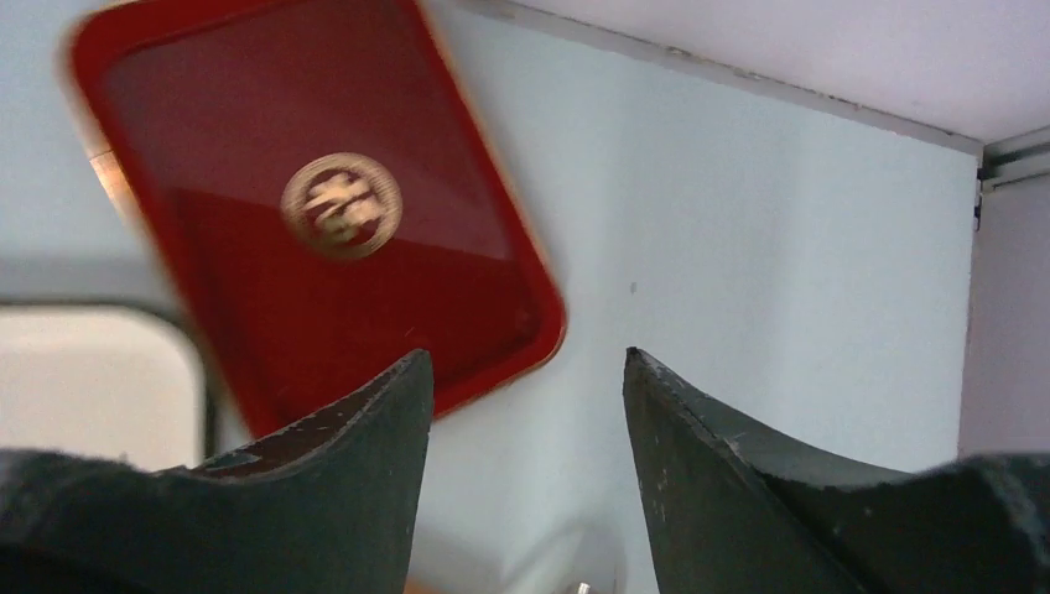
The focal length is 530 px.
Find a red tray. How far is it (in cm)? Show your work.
Position in the image: (279, 108)
Opposite edges: (164, 265), (471, 116)
Apparent size = √((471 - 164)² + (265 - 116)²) = 341 px
Physical size ≈ 17.0 cm
Depth = focal length · physical size / apparent size = 530 · 17.0 / 341 = 26.4 cm
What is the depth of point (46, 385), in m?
0.24
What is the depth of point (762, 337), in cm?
33.4
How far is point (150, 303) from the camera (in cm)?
25.3
